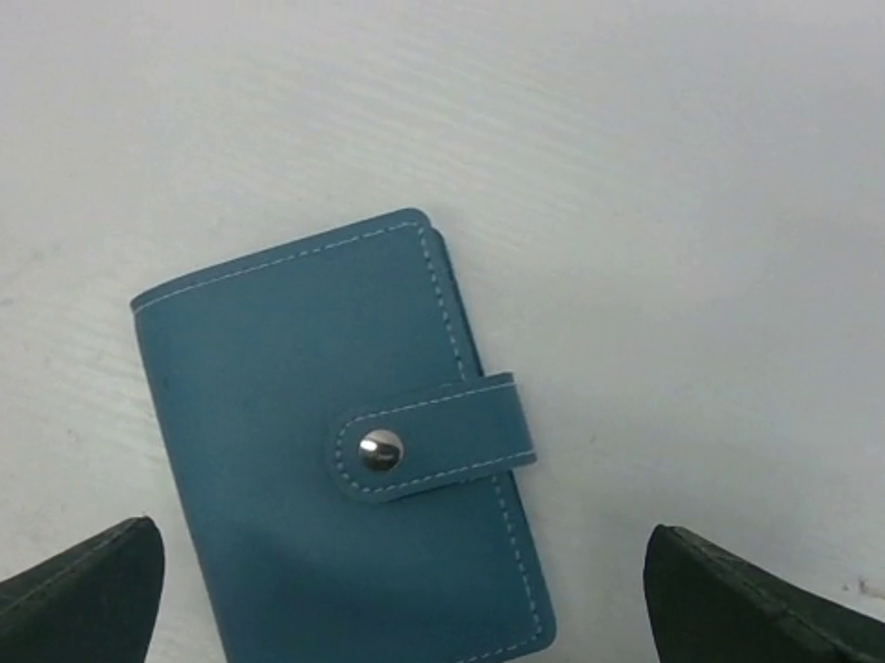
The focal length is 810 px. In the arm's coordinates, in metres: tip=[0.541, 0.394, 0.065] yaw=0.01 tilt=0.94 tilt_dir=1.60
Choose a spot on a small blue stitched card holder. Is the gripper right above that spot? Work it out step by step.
Small blue stitched card holder: at (344, 433)
Going straight down, the gripper lands at: (406, 533)
Gap right in the image: about -0.013 m
Gap up in the image: about 0.021 m
Image right, in the arm's axes = (cos(yaw), sin(yaw)) = (cos(0.01), sin(0.01)) = (1.000, 0.010)
Image up, in the arm's axes = (-sin(yaw), cos(yaw)) = (-0.010, 1.000)
Move = gap right * image right + gap up * image up = -0.013 * (1.000, 0.010) + 0.021 * (-0.010, 1.000) = (-0.013, 0.021) m
Goal = tip + move = (0.541, 0.394) + (-0.013, 0.021) = (0.528, 0.415) m
Length of the move = sqrt((-0.013)^2 + 0.021^2) = 0.025 m
Lined up (within 0.02 m)? 0.025 >= 0.02, so no
